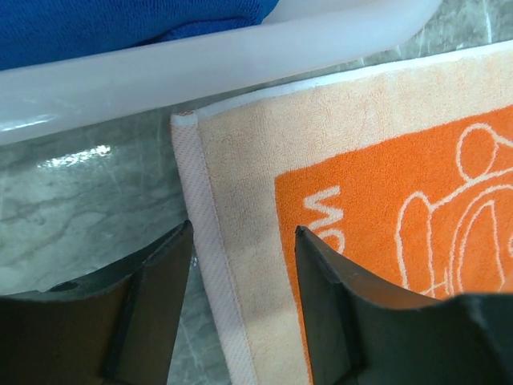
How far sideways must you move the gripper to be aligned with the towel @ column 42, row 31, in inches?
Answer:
Left by 2.5 in.
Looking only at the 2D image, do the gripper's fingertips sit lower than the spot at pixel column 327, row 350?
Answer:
No.
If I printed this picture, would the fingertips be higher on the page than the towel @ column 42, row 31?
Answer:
No.
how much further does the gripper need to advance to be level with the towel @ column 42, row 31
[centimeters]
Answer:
Roughly 2.4 cm.
